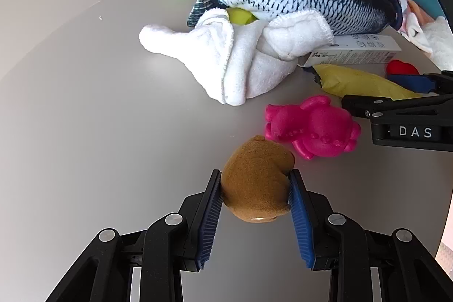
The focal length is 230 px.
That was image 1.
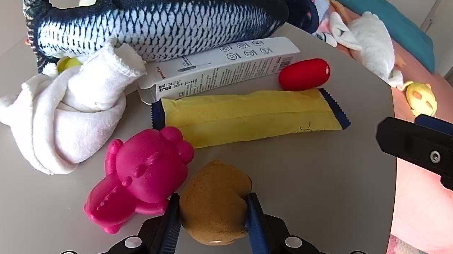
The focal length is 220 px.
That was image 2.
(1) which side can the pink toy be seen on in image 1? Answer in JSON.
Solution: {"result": "right"}
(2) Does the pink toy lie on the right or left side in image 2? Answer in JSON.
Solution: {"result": "left"}
